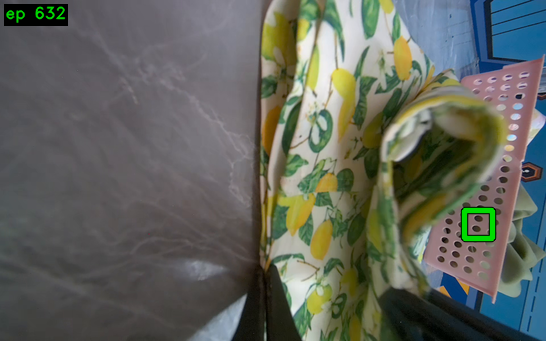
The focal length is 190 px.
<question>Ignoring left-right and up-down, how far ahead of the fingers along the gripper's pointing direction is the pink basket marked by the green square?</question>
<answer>153 millimetres along the approach axis.</answer>
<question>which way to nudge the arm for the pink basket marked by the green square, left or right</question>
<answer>Should be right.</answer>
